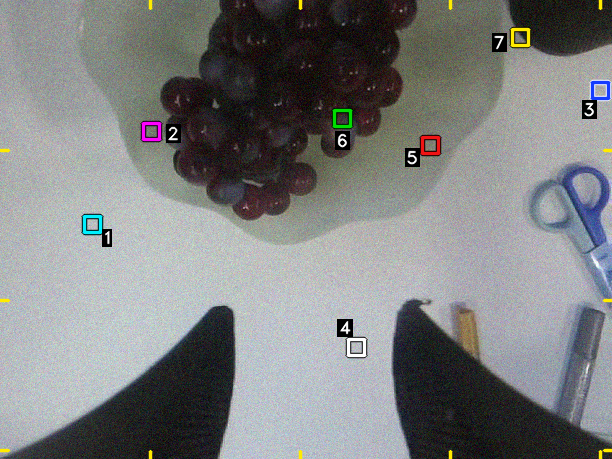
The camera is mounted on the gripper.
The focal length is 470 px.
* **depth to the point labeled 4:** 32.4cm.
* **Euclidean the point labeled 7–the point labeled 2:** 23.9cm.
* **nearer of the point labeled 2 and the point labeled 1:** The point labeled 2.
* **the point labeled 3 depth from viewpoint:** 31.7cm.
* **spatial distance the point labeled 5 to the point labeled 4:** 14.8cm.
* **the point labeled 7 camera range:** 30.9cm.
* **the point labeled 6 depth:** 23.4cm.
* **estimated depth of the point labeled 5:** 26.6cm.
